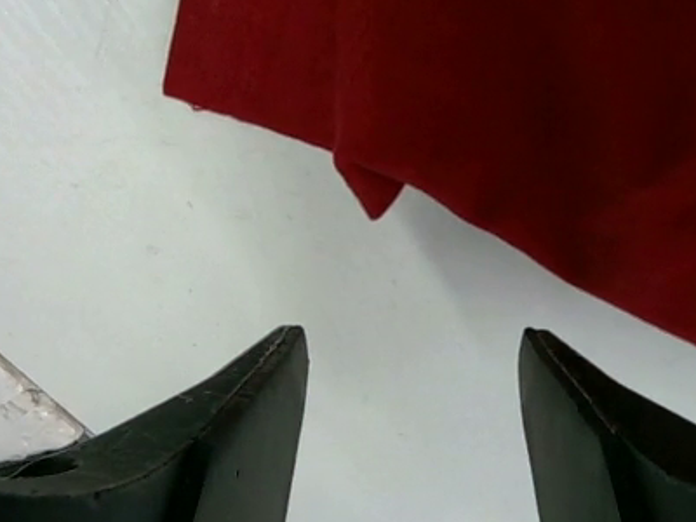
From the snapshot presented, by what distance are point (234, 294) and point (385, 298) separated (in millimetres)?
49

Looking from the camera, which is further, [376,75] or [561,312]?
[561,312]

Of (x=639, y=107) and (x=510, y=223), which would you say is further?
(x=510, y=223)

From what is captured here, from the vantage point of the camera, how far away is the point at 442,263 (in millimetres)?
202

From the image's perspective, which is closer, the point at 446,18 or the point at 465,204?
the point at 446,18

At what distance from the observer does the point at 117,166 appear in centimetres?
19.6

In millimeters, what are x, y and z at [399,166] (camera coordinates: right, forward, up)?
(12, 151, 21)

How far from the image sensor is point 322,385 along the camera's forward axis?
0.247 m

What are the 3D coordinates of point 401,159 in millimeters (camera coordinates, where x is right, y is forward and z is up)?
(12, 151, 22)

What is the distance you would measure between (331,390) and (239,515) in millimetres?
152

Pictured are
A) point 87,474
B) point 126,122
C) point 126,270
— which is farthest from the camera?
point 126,270

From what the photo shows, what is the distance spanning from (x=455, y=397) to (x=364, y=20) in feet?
0.476

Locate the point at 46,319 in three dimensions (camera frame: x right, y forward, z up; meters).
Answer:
(-0.103, 0.245, -0.020)

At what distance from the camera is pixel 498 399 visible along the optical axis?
23.9 cm

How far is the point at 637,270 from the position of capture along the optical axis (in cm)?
15.3

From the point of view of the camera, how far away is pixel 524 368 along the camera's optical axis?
0.452ft

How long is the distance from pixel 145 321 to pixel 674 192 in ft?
0.563

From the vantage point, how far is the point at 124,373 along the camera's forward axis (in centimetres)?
25.9

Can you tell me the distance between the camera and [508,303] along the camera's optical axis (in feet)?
0.683

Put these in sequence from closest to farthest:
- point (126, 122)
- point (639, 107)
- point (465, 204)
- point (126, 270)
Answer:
1. point (639, 107)
2. point (465, 204)
3. point (126, 122)
4. point (126, 270)

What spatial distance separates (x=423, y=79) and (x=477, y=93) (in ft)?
0.039

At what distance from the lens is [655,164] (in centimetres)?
13.9

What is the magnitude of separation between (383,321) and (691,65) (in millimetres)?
123
